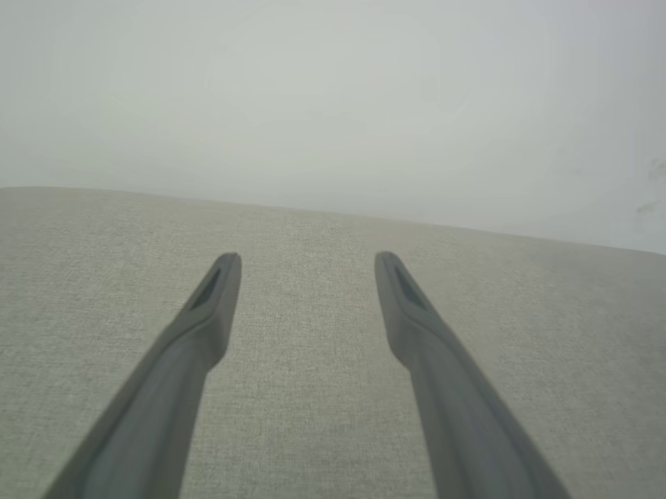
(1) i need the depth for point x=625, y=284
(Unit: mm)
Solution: 408 millimetres
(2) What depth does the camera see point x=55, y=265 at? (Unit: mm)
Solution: 269 millimetres
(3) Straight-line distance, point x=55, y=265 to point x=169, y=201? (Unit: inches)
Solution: 6.3 inches
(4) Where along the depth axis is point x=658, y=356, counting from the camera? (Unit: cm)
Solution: 30.7 centimetres
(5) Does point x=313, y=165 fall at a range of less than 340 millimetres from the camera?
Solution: no
